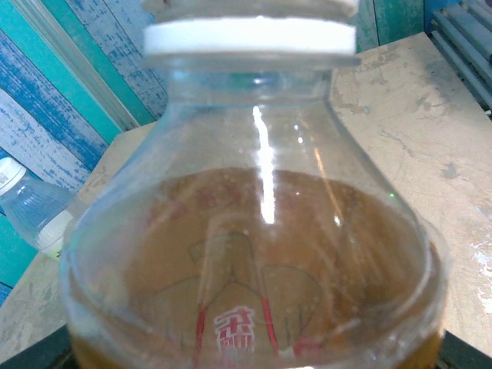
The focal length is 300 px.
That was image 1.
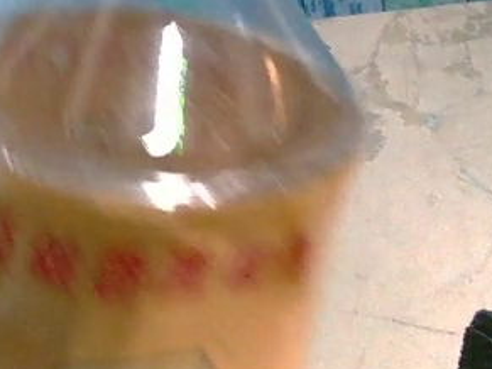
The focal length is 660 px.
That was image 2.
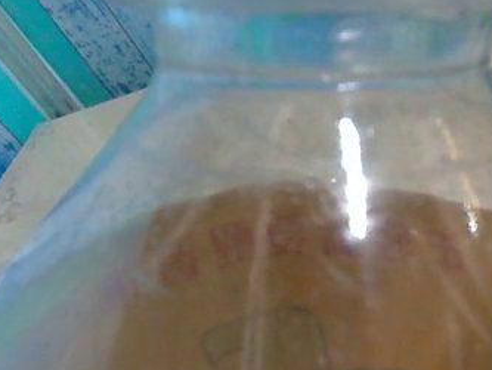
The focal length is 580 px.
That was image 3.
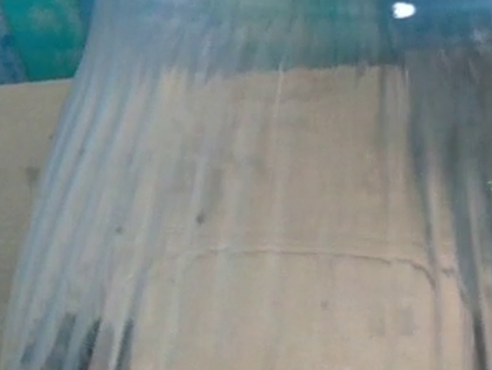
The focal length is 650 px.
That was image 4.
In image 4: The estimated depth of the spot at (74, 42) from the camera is 69.0 cm.
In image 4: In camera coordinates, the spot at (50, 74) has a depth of 71.7 cm.
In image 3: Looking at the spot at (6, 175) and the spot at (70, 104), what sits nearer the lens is the spot at (6, 175).
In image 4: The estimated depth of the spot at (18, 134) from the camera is 57.7 cm.
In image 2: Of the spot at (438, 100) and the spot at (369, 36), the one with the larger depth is the spot at (369, 36).
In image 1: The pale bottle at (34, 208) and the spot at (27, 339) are 23.5 cm apart.
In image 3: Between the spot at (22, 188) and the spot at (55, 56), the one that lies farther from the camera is the spot at (55, 56).
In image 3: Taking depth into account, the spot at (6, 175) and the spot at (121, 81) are 19.5 cm apart.
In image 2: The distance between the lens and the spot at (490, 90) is 51.0 cm.
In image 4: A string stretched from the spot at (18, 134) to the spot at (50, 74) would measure 16.0 cm.
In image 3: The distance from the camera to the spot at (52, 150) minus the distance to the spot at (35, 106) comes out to -10.8 cm.
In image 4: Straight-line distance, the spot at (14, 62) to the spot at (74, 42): 7.4 cm.
